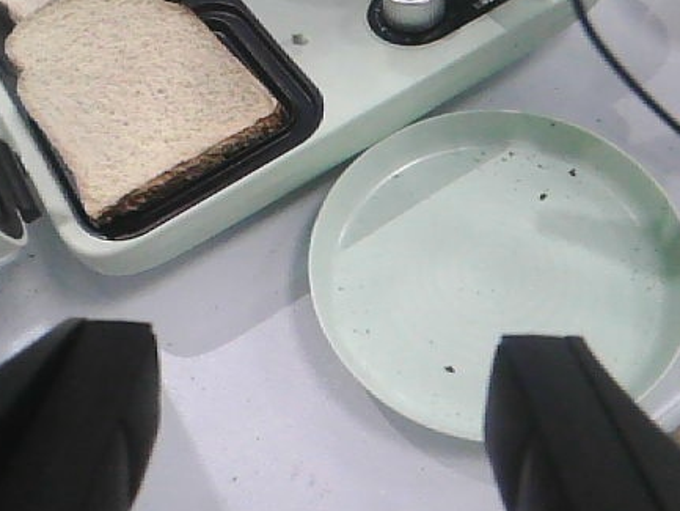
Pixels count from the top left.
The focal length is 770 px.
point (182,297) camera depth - 16.2 in
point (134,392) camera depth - 3.9 in
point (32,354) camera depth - 3.9 in
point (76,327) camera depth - 4.3 in
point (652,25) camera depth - 18.6 in
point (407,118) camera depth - 16.4 in
